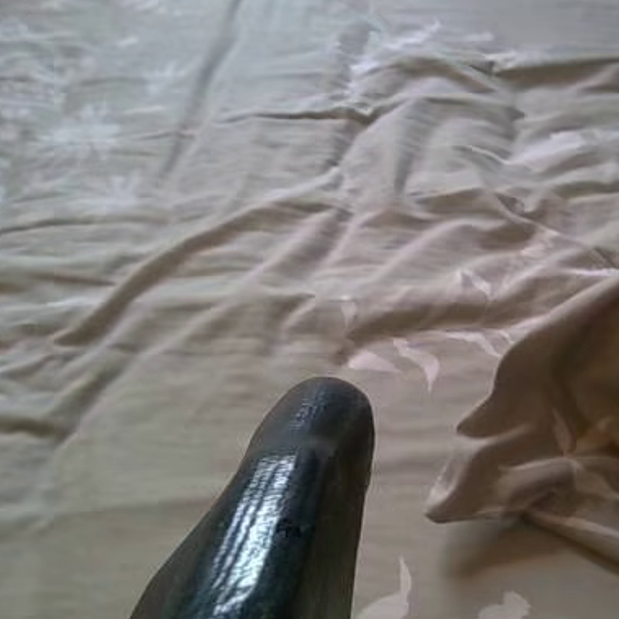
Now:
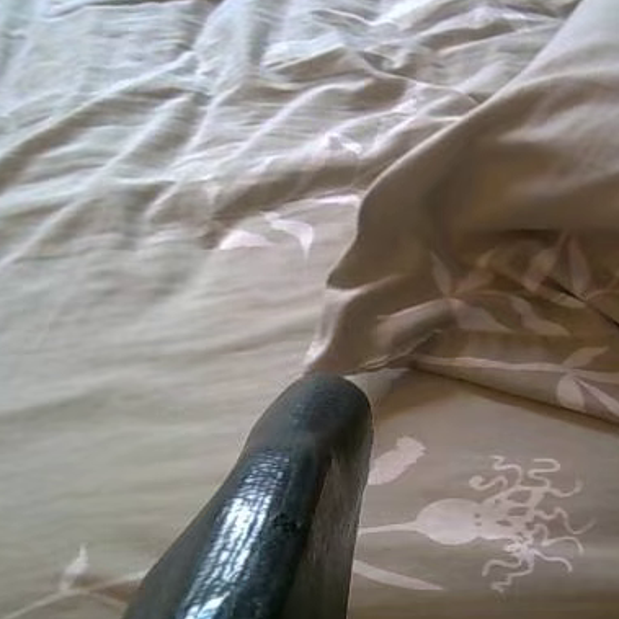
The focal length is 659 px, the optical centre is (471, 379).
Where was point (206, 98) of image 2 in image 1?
[348, 215]
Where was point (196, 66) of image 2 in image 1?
[341, 182]
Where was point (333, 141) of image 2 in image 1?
[466, 278]
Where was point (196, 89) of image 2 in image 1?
[340, 205]
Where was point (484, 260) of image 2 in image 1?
[603, 424]
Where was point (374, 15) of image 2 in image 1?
[509, 154]
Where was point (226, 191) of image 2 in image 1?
[362, 314]
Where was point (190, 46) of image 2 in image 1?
[337, 162]
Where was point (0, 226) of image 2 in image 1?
[155, 316]
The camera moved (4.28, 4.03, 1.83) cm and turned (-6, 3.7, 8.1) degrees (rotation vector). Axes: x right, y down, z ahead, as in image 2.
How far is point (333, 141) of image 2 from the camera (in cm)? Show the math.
Match in image 1: (466, 278)
Lens distortion: small
Without the rotation = (466, 278) rotated by (6, -3.7, -8.1) degrees = (403, 211)
Shift in x = 403 - 333 = 70 px
Pixels from centre = 403 - 471 = -68 px
Depth = (focal length * move right - pixels from centre * move ahead) / shift = (659 * 4.28 - (-68) * 1.83) / 70 = (2820.52 - (-124.44)) / 70 = 2944.96 / 70 = 42.1 cm
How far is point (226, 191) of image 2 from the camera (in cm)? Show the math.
Match in image 1: (362, 314)
Lens distortion: small
Without the rotation = (362, 314) rotated by (6, -3.7, -8.1) degrees = (303, 262)
Shift in x = 303 - 226 = 77 px
Pixels from centre = 303 - 471 = -168 px
Depth = (focal length * move right - pixels from centre * move ahead) / shift = (659 * 4.28 - (-168) * 1.83) / 77 = (2820.52 - (-307.44)) / 77 = 3127.96 / 77 = 40.6 cm
